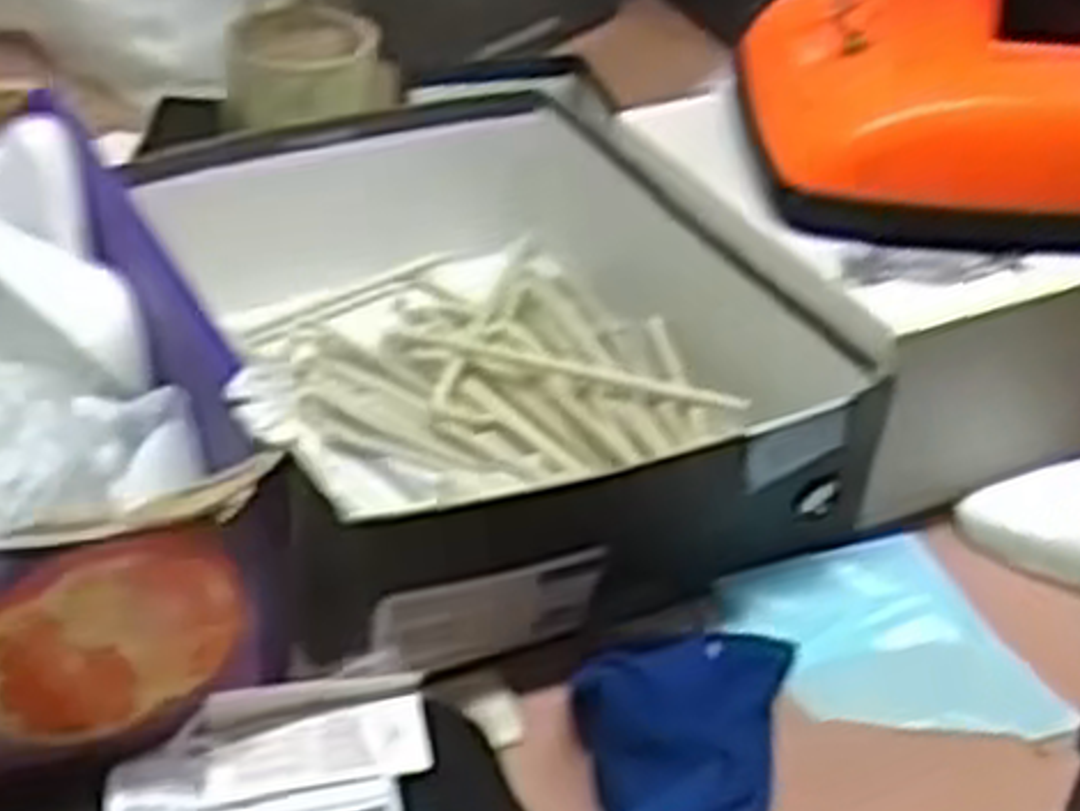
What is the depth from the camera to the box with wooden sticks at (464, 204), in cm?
84.0
